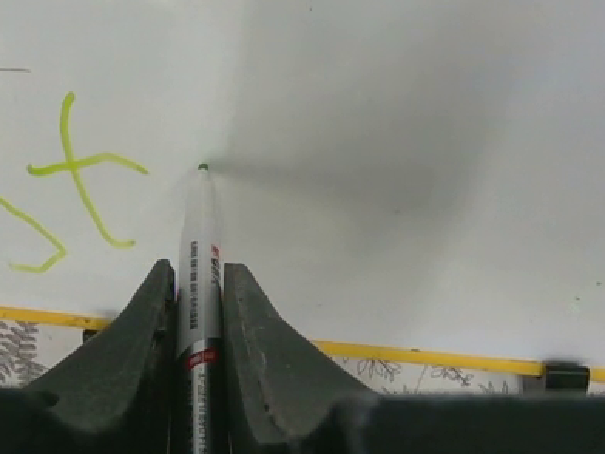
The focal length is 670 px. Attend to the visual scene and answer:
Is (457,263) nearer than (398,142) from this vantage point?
No

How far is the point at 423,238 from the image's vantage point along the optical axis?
0.715ft

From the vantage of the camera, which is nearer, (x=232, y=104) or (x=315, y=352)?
(x=315, y=352)

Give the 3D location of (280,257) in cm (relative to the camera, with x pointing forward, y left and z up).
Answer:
(22.5, 0.8, -1.0)

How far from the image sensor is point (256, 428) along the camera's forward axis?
0.066 m

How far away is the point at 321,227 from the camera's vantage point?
21.7 cm

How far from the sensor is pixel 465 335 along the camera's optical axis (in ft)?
0.788

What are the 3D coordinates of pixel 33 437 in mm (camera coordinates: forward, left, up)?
(38, 16, -12)

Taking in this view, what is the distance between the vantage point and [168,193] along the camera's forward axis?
8.37 inches

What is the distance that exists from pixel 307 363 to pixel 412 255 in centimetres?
13.4

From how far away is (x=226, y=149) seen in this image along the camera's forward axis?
20.1 centimetres

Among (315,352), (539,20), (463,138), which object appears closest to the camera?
(315,352)

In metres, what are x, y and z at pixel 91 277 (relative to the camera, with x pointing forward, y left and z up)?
(0.237, 0.077, -0.018)

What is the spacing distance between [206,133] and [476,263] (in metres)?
0.095

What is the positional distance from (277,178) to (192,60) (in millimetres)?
45

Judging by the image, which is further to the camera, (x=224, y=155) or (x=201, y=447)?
(x=224, y=155)

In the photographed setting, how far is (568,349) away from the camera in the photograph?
24.1 cm

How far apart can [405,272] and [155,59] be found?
0.347 ft

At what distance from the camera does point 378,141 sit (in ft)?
0.649

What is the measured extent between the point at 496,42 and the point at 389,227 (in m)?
0.065

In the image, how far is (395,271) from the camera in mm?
226

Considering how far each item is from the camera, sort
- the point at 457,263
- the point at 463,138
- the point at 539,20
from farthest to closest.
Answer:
1. the point at 457,263
2. the point at 463,138
3. the point at 539,20

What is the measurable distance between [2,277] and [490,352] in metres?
0.179
